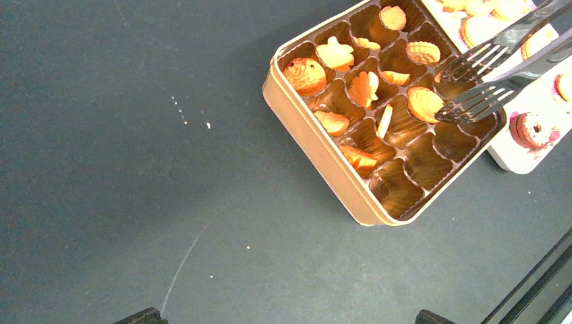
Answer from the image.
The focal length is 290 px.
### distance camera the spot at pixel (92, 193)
around 23.7 cm

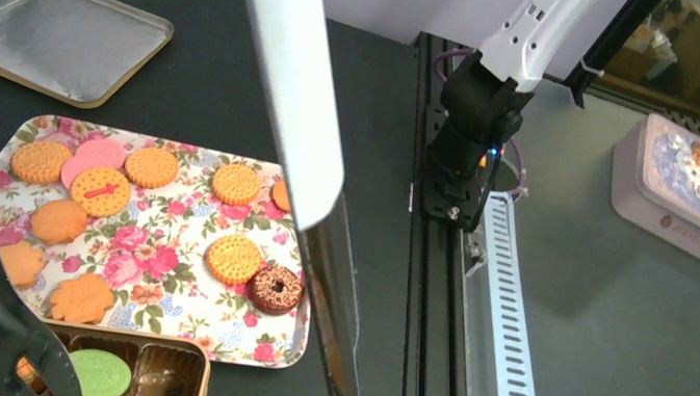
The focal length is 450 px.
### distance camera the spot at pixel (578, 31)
around 74.3 cm

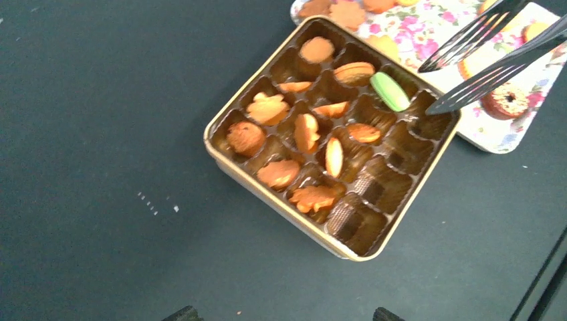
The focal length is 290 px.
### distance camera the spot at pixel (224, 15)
around 35.6 cm

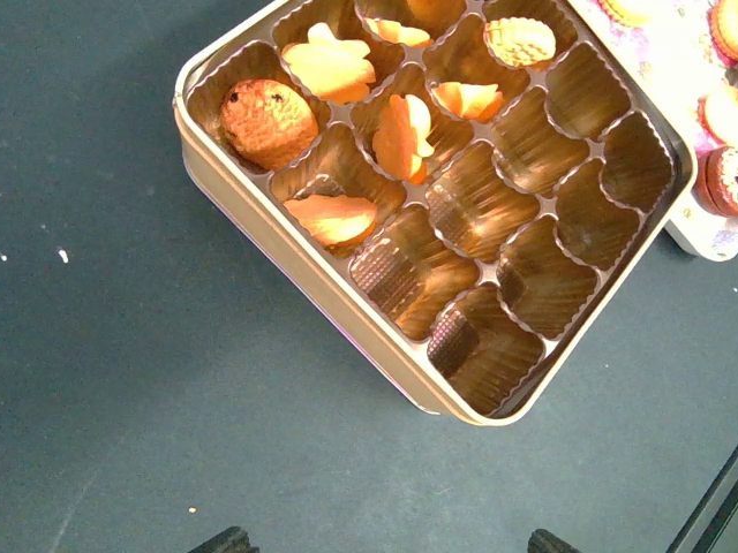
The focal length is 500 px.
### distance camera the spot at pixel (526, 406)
around 19.2 cm

